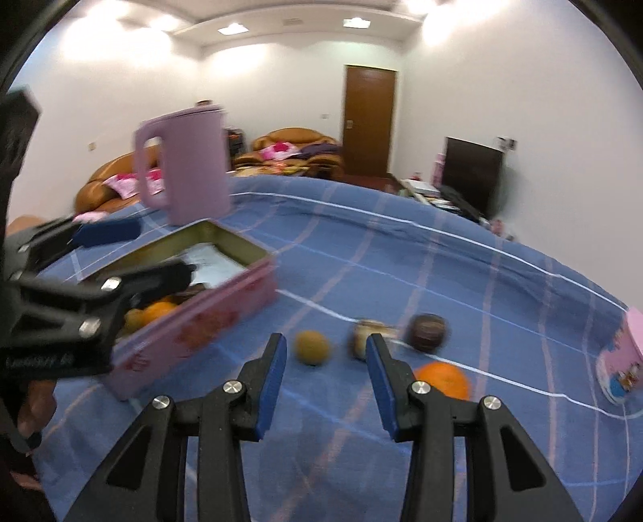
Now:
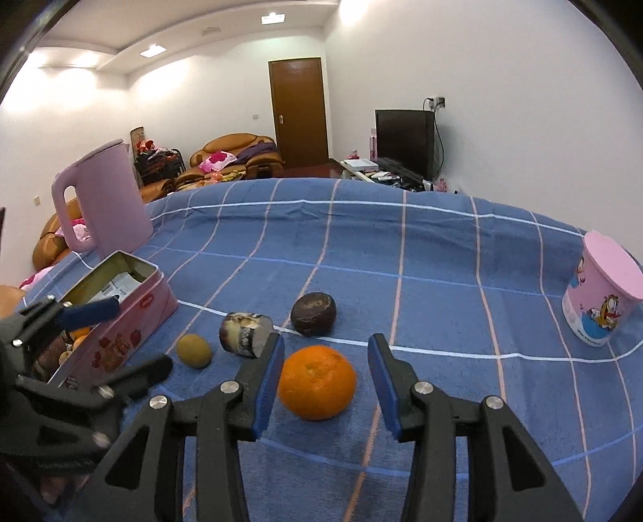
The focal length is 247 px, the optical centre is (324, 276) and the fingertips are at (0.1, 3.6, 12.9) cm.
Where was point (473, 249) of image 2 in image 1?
[541, 302]
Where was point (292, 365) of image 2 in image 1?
[430, 376]
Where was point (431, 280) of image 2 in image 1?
[508, 321]
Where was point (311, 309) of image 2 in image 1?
[428, 328]
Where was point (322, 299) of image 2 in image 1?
[438, 322]
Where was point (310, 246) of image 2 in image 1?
[412, 267]
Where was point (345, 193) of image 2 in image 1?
[447, 225]
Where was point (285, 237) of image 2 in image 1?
[389, 252]
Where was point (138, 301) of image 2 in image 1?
[247, 283]
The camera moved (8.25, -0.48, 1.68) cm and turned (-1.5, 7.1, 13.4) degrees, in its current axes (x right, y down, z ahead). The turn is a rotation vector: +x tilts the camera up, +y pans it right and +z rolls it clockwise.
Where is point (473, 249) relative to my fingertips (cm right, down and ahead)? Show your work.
Match in image 1: (541, 302)
Lens distortion: too large to triangulate
Estimated depth ≈ 23.7 cm
Right of the camera ≈ 16.5 cm
Down from the camera ≈ -2.9 cm
From the fingertips = (right, down, depth) − fingertips = (16.5, -2.9, 23.7) − (0.1, 3.6, 12.9) = (16.4, -6.5, 10.8) cm
Between the fingers? no
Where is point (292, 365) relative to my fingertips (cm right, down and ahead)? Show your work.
Match in image 1: (430, 376)
Lens distortion: too large to triangulate
Estimated depth ≈ 13.5 cm
Right of the camera ≈ -1.8 cm
Down from the camera ≈ 5.1 cm
From the fingertips = (right, down, depth) − fingertips = (-1.8, 5.1, 13.5) − (0.1, 3.6, 12.9) = (-1.9, 1.5, 0.6) cm
Between the fingers? maybe
